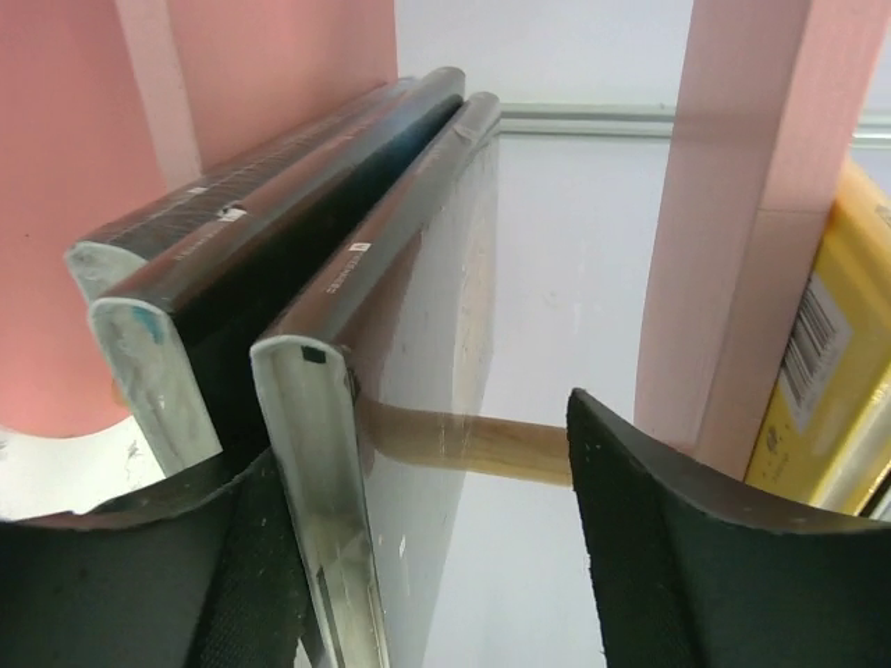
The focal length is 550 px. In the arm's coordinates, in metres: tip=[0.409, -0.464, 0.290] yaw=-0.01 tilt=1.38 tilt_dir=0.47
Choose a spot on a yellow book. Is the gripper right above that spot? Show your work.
Yellow book: pixel (822, 452)
Where the gripper would land: (447, 404)
Offset right in the picture ≈ -0.011 m (measured parallel to the ground, though from here the point appears right of the landing spot)
Offset up in the picture ≈ 0.004 m
Picture right, in the arm's axes = (cos(yaw), sin(yaw)) = (cos(-0.01), sin(-0.01)) = (1.000, -0.010)
Picture up, in the arm's axes = (-sin(yaw), cos(yaw)) = (0.010, 1.000)
Move = offset right × picture right + offset up × picture up = -0.011 × (1.000, -0.010) + 0.004 × (0.010, 1.000) = (-0.011, 0.004) m
Goal = tip + move = (0.409, -0.464) + (-0.011, 0.004) = (0.398, -0.460) m
Distance to move = √((-0.011)² + 0.004²) = 0.012 m
Lined up (within 0.02 m)? 0.012 < 0.02, so yes
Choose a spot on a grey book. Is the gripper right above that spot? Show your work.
Grey book: pixel (384, 340)
Where the gripper would land: (447, 404)
Offset right in the picture ≈ -0.025 m
Offset up in the picture ≈ 0.029 m
Picture right, in the arm's axes = (cos(yaw), sin(yaw)) = (cos(-0.01), sin(-0.01)) = (1.000, -0.010)
Picture up, in the arm's axes = (-sin(yaw), cos(yaw)) = (0.010, 1.000)
Move = offset right × picture right + offset up × picture up = -0.025 × (1.000, -0.010) + 0.029 × (0.010, 1.000) = (-0.025, 0.029) m
Goal = tip + move = (0.409, -0.464) + (-0.025, 0.029) = (0.384, -0.435) m
Distance to move = √((-0.025)² + 0.029²) = 0.038 m
Lined up (within 0.02 m)? 0.038 ≥ 0.02, so no
